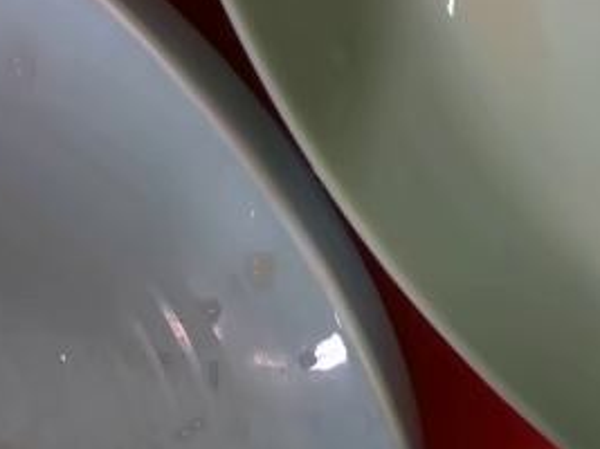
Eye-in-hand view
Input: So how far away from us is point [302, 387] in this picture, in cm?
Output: 10.5cm.
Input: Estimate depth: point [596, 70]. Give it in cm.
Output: 7.2cm.
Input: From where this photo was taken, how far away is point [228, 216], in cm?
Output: 9.9cm.
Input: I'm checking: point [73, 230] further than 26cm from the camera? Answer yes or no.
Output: No.
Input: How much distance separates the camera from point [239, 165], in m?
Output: 0.094m.
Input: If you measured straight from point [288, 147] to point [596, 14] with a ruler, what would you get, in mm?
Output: 40mm.
